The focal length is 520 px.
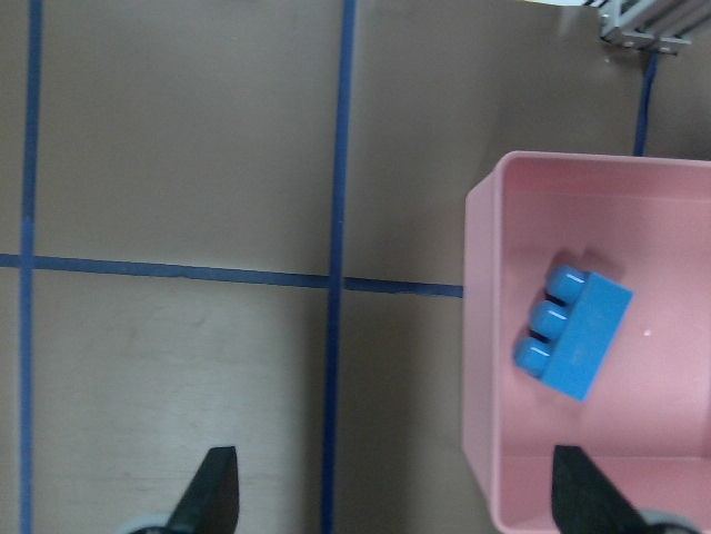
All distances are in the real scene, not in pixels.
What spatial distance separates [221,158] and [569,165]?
257 mm

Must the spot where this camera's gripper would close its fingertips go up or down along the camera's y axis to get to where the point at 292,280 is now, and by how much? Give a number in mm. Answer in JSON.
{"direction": "up", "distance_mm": 48}

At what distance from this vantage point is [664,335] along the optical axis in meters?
0.433

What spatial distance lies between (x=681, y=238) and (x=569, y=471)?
37.6 centimetres

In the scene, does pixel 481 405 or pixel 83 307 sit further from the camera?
pixel 83 307

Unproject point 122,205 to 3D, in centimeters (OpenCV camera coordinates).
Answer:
(-18.6, -5.0, 40.6)

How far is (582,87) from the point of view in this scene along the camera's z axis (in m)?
0.425

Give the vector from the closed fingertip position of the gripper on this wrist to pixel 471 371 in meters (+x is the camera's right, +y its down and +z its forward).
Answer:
(0.075, 0.021, 0.236)

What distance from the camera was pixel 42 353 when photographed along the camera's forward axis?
1.331 feet

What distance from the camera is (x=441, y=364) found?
426 millimetres

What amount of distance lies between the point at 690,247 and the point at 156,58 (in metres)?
0.463

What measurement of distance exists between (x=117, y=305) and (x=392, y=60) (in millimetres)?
294

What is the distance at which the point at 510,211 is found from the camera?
16.57 inches

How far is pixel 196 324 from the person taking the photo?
41.3cm

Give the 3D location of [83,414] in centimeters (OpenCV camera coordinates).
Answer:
(-21.9, 11.6, 41.0)

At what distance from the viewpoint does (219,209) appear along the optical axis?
0.410 metres

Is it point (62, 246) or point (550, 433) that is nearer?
point (62, 246)

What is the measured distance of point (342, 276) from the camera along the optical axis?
1.372 ft

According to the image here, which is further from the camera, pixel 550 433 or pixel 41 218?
pixel 550 433

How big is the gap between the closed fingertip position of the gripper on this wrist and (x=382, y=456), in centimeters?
28.3

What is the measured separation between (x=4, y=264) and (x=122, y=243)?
3.62 inches

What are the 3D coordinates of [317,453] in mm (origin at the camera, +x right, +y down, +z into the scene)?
(-34, 151, 423)

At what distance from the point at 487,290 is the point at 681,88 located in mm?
261

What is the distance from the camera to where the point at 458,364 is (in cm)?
42.6

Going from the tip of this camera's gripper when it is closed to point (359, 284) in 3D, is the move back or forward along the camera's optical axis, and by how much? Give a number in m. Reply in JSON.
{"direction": "forward", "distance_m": 0.259}
